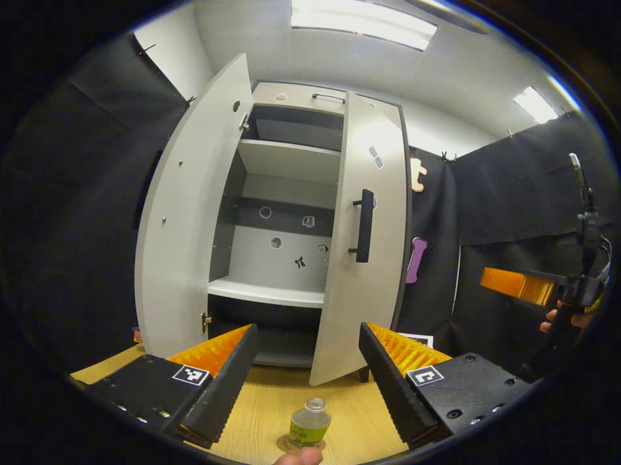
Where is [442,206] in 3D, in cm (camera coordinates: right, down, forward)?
(74.3, -16.6, 98.5)

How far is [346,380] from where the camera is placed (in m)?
0.49

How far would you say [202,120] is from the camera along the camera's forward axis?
10.26 inches

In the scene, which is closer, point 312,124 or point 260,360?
point 260,360

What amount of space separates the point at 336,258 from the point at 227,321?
0.51m

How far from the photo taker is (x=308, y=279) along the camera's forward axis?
2.333 ft

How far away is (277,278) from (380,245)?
409 millimetres

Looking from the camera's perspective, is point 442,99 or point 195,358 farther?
point 442,99

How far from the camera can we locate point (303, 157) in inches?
22.38

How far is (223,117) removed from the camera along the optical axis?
33.9 centimetres

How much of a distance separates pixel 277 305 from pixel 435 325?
914 millimetres

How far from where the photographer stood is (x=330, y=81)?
4.831ft

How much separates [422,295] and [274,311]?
741 millimetres

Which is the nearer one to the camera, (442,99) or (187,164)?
(187,164)

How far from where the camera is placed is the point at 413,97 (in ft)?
4.61

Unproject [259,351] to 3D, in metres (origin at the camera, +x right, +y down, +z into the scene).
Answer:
(-0.136, 0.358, 0.455)

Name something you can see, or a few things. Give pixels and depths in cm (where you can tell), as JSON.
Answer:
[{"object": "wooden table", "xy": [279, 400]}, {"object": "cabinet", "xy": [286, 219], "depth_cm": 70.9}, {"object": "door handle", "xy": [364, 227]}, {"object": "round coaster", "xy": [288, 445]}]

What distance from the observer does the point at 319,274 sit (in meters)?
0.72
